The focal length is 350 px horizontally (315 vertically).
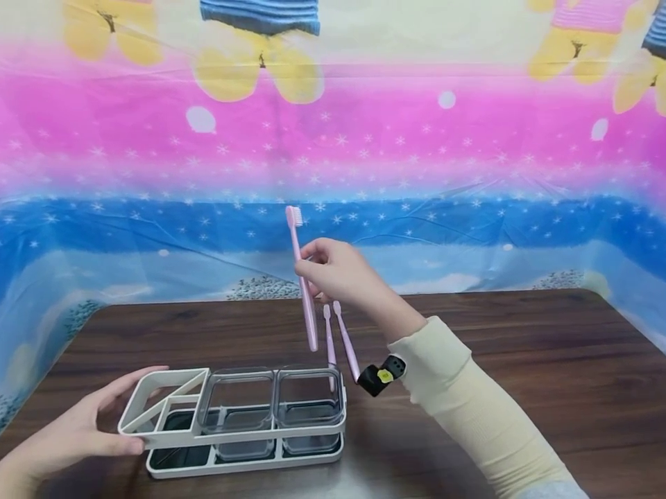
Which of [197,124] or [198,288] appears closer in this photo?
[197,124]

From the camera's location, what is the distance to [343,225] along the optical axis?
0.61 m

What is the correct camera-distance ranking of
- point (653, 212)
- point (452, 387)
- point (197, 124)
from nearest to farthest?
point (452, 387) → point (197, 124) → point (653, 212)

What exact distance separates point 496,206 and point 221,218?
1.598 ft

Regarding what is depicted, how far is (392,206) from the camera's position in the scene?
605 mm

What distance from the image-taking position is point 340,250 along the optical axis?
362mm

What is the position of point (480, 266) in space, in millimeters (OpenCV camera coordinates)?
(298, 39, 681)

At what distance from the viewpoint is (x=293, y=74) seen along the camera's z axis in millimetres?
475

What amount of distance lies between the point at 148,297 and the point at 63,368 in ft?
0.56

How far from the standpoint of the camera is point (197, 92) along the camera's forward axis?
0.48m

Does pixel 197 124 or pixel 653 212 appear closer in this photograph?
pixel 197 124

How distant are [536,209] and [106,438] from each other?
27.74 inches

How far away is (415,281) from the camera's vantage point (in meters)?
0.71

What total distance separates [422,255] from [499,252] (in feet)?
0.51

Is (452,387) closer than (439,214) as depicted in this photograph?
Yes

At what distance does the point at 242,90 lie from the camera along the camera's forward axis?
481mm

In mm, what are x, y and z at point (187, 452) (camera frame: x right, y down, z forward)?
(-171, 267, 419)

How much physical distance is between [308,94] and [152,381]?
450 mm

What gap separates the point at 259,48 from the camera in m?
0.45

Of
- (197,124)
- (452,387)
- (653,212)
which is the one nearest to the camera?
(452,387)

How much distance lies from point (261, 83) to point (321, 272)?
315mm

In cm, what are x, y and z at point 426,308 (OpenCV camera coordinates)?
(17.9, 12.5, 65.0)

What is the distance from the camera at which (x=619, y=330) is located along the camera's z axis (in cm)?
63.2
